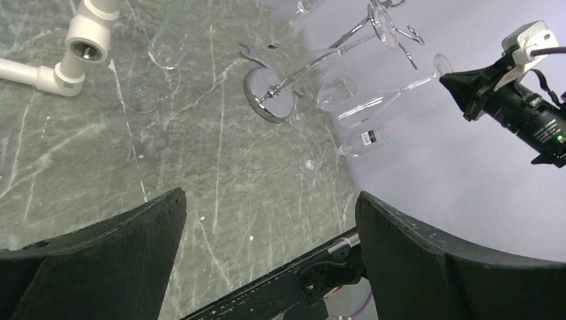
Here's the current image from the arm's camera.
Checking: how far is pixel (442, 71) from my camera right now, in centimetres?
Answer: 52.0 centimetres
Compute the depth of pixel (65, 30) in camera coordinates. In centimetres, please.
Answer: 44.5 centimetres
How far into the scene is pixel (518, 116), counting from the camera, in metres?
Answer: 0.401 metres
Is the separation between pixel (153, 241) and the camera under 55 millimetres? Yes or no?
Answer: no
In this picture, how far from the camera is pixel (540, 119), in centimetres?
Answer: 38.5 centimetres
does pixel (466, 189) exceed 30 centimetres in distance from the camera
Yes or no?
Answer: yes
